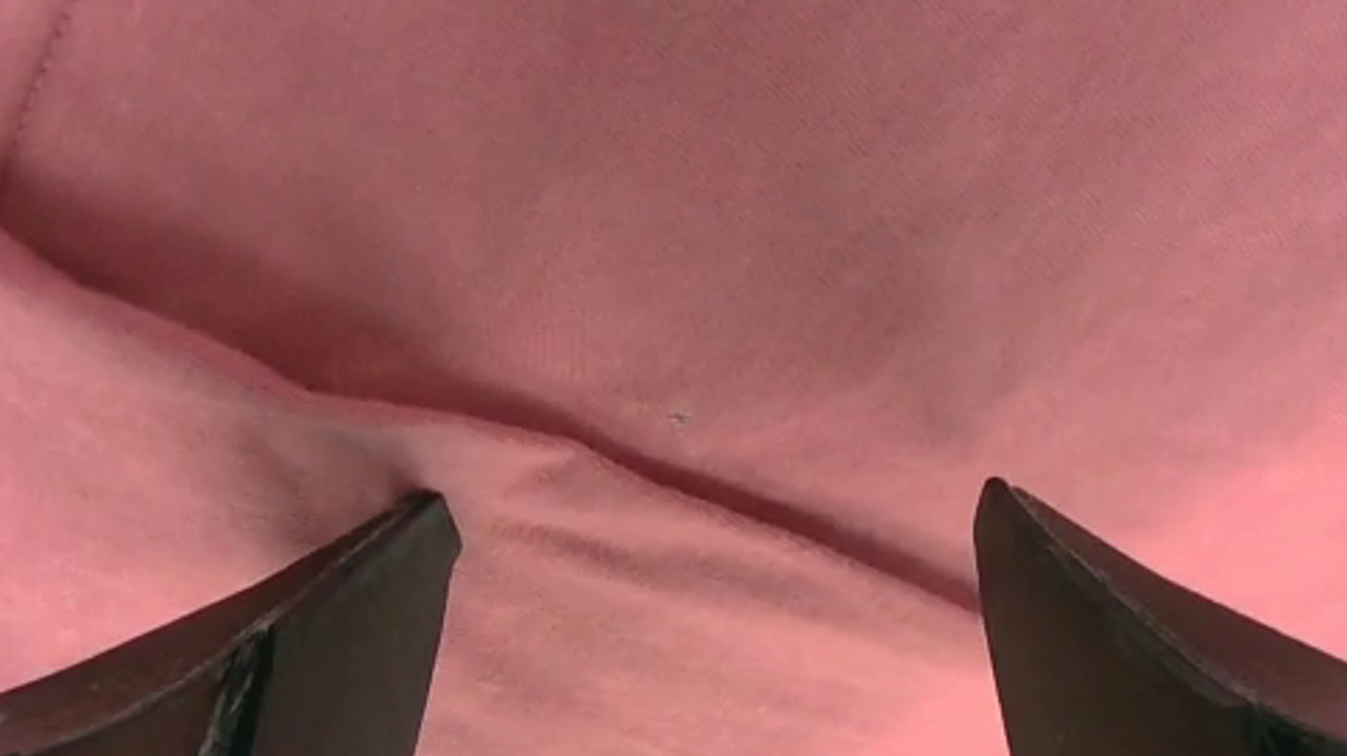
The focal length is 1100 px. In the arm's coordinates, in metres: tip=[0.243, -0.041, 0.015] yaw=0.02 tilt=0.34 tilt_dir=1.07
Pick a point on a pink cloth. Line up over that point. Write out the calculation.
Pink cloth: at (684, 140)
Going straight down, the gripper lands at: (695, 491)
Offset right in the image ~ -0.001 m
Offset up in the image ~ 0.053 m
Image right, in the arm's axes = (cos(yaw), sin(yaw)) = (cos(0.02), sin(0.02)) = (1.000, 0.020)
Image up, in the arm's axes = (-sin(yaw), cos(yaw)) = (-0.020, 1.000)
Move = offset right * image right + offset up * image up = -0.001 * (1.000, 0.020) + 0.053 * (-0.020, 1.000) = (-0.002, 0.053) m
Target = tip + move = (0.243, -0.041) + (-0.002, 0.053) = (0.241, 0.012) m
Distance to move = sqrt((-0.002)**2 + 0.053**2) = 0.053 m
Lined up to begin with (within 0.02 m)? 0.053 >= 0.02, so no
